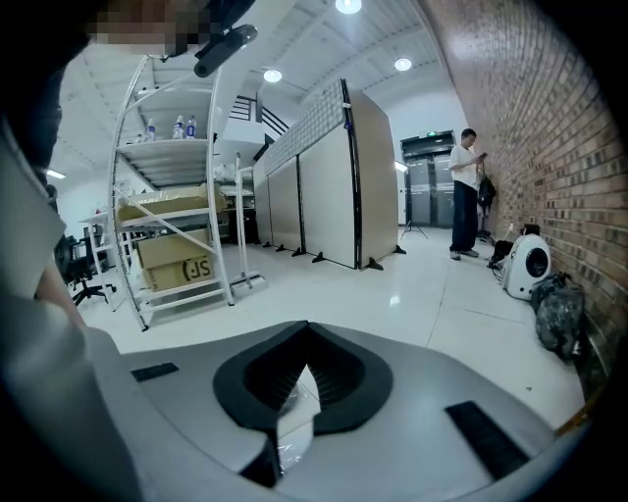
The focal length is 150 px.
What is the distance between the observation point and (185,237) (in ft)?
2.16

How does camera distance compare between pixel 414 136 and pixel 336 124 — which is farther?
pixel 414 136

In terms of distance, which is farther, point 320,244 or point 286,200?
point 286,200

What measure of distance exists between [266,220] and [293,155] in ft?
4.55

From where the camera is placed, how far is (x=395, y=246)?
5.576 feet

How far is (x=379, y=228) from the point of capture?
1354mm

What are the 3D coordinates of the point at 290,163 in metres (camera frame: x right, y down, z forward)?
(-0.255, -1.147, 1.832)

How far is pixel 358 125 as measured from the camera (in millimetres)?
1017

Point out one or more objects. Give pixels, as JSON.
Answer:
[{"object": "person", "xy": [467, 191]}]

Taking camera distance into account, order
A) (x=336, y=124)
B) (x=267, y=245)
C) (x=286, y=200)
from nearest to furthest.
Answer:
(x=336, y=124)
(x=286, y=200)
(x=267, y=245)

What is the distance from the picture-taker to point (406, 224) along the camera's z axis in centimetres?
453.5

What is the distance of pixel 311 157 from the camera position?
58.61 inches

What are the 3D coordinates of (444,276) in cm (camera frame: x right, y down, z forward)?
(110.6, 22.9, 95.6)

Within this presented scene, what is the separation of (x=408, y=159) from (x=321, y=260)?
5196mm

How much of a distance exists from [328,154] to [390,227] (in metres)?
1.01

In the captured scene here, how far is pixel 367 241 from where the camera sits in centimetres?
124.0

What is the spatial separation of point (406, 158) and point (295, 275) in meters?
5.60

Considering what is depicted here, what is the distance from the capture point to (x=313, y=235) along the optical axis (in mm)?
1742
